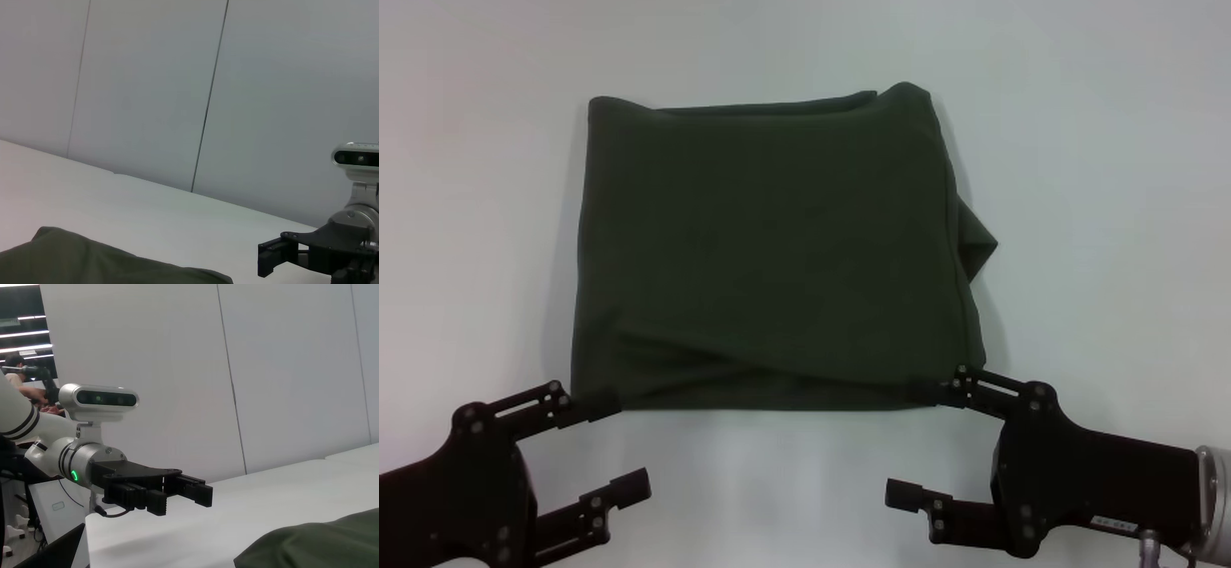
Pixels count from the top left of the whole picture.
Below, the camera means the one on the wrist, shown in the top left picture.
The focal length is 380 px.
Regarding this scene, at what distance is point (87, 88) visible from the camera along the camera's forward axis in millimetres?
1020

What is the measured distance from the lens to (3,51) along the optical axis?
3.575 feet

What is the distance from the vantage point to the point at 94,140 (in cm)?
102.2

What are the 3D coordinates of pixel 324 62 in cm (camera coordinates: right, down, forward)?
(29.1, -17.2, 83.0)

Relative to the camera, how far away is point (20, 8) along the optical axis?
1.066 m

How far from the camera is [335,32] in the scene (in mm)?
822

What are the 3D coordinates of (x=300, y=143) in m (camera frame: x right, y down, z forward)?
(0.246, 0.002, 0.846)

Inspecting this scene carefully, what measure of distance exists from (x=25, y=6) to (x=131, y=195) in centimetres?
65.1

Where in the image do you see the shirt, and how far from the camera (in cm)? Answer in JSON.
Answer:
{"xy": [96, 265], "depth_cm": 37.1}

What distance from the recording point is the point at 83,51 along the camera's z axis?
3.343ft

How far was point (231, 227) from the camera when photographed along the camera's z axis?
27.31 inches

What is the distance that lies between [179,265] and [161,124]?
50.7 centimetres

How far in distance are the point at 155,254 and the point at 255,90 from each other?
19.50 inches

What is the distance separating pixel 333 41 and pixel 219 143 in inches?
13.07

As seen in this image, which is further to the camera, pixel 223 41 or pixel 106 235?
pixel 223 41

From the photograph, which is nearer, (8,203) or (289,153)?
(8,203)

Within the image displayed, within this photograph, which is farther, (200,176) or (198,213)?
(200,176)

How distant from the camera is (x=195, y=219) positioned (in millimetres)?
710
